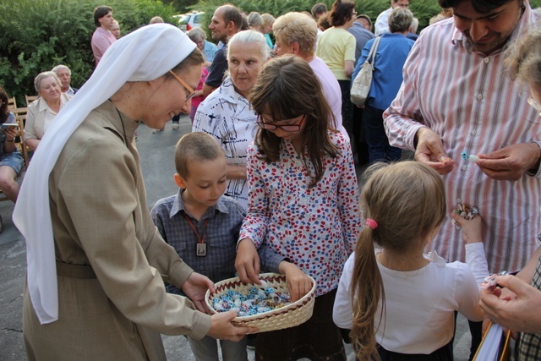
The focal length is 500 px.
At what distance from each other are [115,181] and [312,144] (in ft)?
3.26

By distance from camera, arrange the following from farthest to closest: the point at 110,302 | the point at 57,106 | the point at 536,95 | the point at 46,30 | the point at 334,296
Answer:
the point at 46,30
the point at 57,106
the point at 334,296
the point at 110,302
the point at 536,95

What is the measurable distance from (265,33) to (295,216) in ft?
23.2

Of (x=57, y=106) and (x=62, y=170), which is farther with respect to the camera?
(x=57, y=106)

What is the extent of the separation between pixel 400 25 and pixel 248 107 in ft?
11.3

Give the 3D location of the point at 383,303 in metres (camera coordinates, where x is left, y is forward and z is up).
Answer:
(-0.43, 1.87, -0.47)

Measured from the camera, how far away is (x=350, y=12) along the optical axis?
21.0ft

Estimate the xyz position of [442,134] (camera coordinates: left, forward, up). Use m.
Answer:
(-0.79, 2.27, 0.21)

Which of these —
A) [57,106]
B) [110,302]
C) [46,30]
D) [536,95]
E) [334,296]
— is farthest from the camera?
[46,30]

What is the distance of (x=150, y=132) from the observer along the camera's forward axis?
32.1 ft

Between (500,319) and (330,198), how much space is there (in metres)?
0.98

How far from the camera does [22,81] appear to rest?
379 inches

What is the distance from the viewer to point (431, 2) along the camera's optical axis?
12.7 metres

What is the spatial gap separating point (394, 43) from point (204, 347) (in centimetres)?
443

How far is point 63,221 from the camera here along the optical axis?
1.68 metres

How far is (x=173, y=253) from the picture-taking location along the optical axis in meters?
2.32

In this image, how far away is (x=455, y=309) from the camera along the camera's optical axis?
1.91 metres

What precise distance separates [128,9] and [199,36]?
4347mm

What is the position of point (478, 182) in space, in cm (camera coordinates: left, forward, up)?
(-90, 213, -1)

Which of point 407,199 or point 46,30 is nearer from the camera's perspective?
point 407,199

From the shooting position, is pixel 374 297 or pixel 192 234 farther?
pixel 192 234

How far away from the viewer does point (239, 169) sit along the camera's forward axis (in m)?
3.09

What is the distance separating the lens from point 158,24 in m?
1.90
